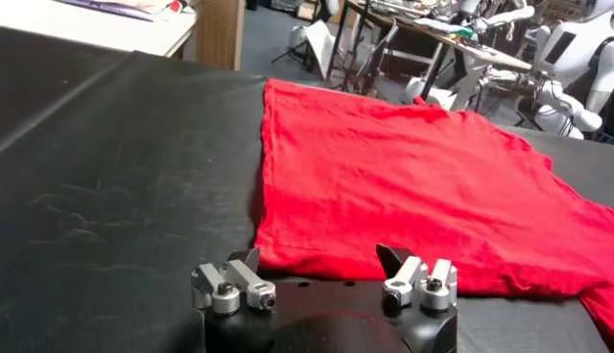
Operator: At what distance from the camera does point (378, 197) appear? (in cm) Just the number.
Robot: 35.4
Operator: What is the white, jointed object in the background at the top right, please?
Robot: A robot arm
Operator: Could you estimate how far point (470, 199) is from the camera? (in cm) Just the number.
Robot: 39.8
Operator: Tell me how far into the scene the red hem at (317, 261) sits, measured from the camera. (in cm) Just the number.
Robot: 25.6
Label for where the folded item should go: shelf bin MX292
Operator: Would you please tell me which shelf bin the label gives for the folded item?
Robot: The label gives shelf bin MX292.
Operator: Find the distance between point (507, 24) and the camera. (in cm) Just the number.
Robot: 248.2
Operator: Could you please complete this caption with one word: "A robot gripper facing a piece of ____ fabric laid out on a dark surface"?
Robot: Red
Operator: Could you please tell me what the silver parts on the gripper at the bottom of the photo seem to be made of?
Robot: Metal
